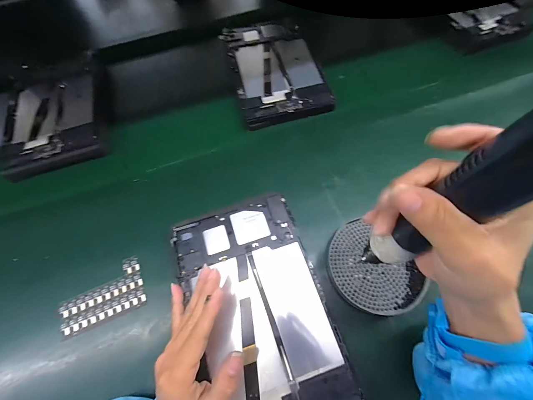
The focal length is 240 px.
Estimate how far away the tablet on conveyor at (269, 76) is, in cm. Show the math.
Endpoints: (264, 22), (292, 120)
Actual span: about 18.7 cm
Span in the image = sqrt((292 - 264)^2 + (120 - 22)^2) = 102 px
Distance from the camera = focal length * actual span / span in the image = 240 * 18.7 / 102 = 44.0 cm
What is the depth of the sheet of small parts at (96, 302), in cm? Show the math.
Endpoints: (59, 315), (142, 279)
Actual span: about 11.2 cm
Span in the image = sqrt((142 - 59)^2 + (315 - 279)^2) = 90 px
Distance from the camera = focal length * actual span / span in the image = 240 * 11.2 / 90 = 29.9 cm
